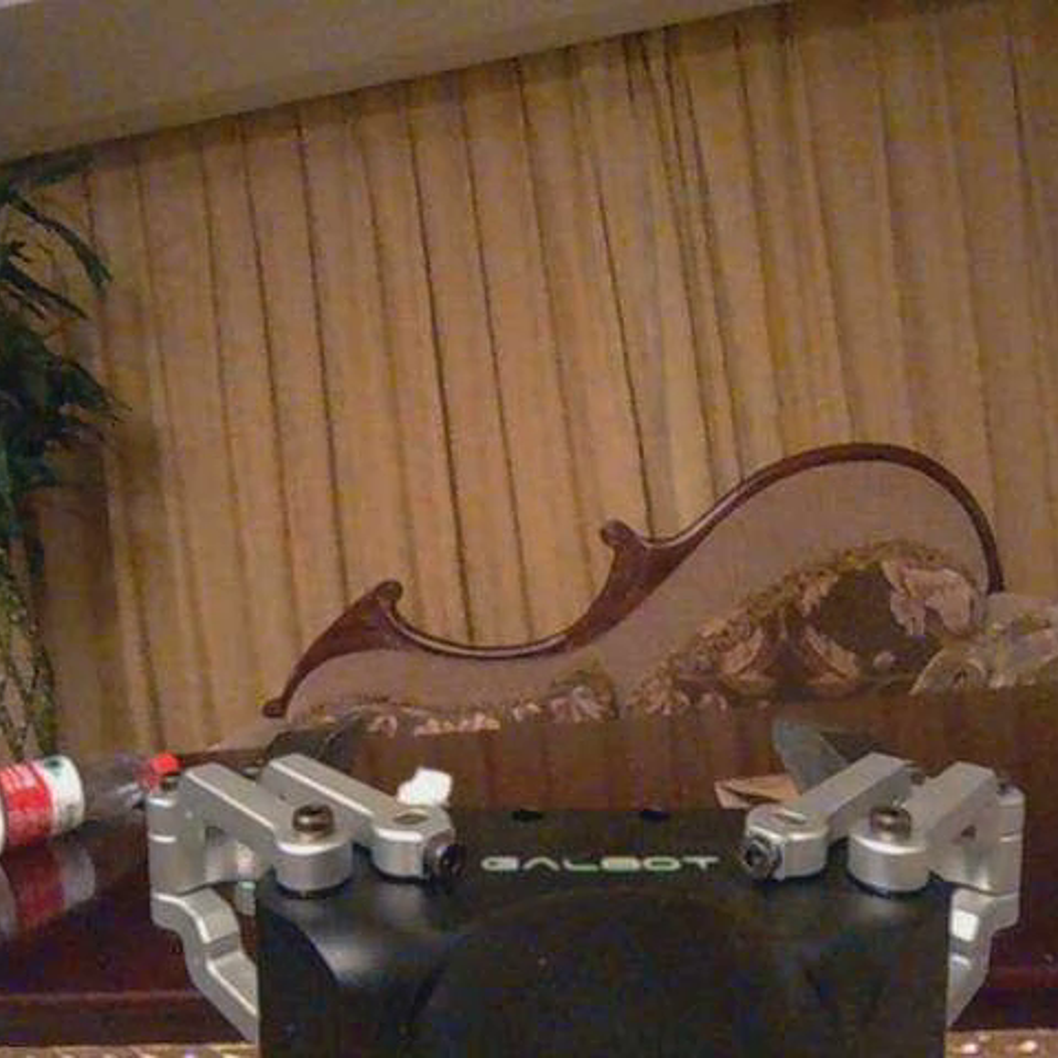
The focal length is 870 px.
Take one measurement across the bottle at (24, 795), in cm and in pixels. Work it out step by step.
True span ≈ 6.3 cm
Edge pixels: (16, 762), (36, 843)
Apparent span = √((36 − 16)² + (843 − 762)²) = 83 px
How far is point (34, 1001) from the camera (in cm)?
42.2
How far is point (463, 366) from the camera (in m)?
2.558
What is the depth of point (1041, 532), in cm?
235.8
